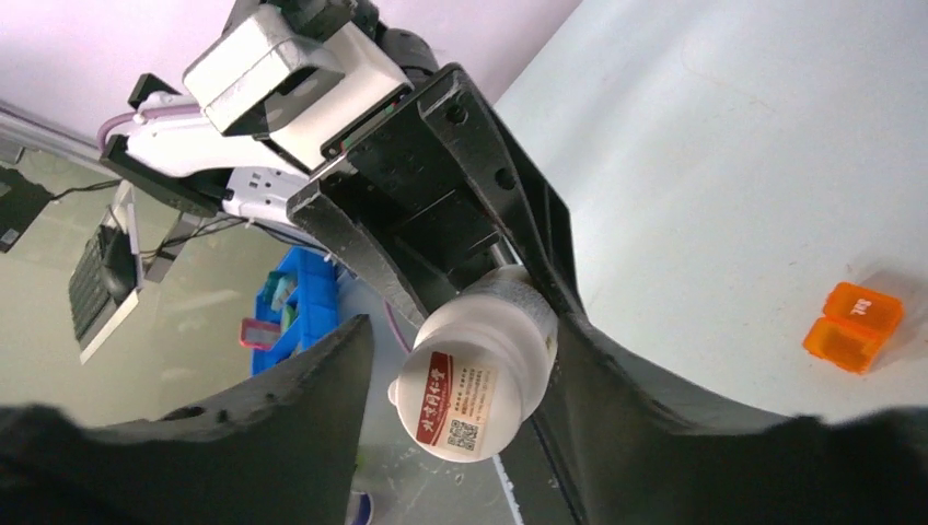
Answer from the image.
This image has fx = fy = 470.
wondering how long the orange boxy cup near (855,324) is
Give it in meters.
0.058
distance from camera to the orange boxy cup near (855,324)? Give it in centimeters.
32.8
